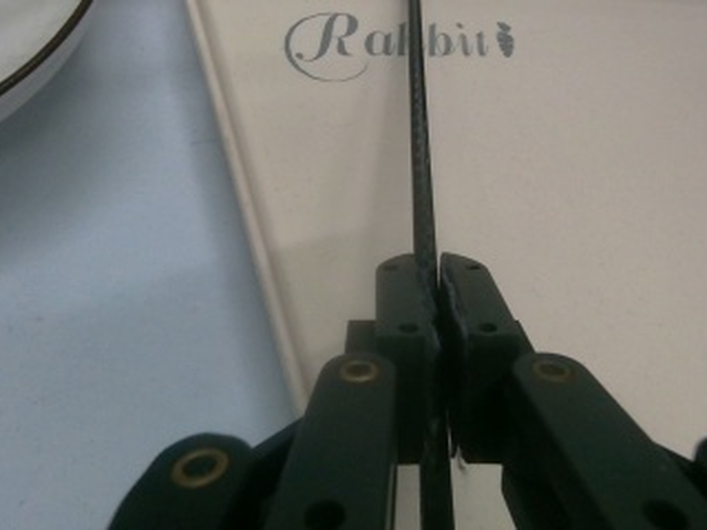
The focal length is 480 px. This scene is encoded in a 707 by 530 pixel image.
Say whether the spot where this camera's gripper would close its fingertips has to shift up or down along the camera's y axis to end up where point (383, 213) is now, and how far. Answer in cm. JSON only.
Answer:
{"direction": "up", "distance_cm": 2.3}

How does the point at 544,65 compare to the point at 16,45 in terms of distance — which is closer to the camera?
the point at 16,45

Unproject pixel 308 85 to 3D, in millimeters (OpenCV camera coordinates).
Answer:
(-15, -59, 158)

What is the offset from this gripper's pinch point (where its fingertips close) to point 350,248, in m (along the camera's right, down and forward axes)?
(-0.017, -0.012, 0.026)

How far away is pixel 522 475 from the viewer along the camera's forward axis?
69 mm

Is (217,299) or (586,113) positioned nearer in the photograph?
(217,299)

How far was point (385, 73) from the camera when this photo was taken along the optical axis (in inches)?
6.67

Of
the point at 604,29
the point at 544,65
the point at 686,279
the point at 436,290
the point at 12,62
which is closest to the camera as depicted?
the point at 436,290

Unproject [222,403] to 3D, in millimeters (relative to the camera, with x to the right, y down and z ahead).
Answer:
(-31, 33, 116)

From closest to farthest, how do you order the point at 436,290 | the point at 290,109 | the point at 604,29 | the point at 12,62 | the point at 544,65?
1. the point at 436,290
2. the point at 12,62
3. the point at 290,109
4. the point at 544,65
5. the point at 604,29

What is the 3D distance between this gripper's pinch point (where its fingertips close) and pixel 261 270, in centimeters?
4.4

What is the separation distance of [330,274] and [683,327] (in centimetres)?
13.0

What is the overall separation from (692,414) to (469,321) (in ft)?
0.407

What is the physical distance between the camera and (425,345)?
3.00 inches

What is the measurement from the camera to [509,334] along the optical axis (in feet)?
0.246

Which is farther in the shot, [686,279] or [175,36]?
[686,279]

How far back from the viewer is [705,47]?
244 millimetres

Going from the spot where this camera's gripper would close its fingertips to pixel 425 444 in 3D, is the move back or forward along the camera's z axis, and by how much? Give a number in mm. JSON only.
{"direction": "back", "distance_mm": 34}

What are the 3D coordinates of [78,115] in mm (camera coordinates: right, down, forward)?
(-74, -40, 134)

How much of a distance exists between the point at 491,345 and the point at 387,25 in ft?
0.483

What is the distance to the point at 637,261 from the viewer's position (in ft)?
0.557

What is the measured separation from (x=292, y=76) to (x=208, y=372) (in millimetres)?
97

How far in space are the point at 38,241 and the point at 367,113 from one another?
3.97 inches

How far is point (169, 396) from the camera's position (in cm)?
11.3

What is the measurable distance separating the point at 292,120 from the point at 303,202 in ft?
0.095

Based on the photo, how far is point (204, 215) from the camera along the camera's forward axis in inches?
5.23

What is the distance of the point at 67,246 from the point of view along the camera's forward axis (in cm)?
12.0
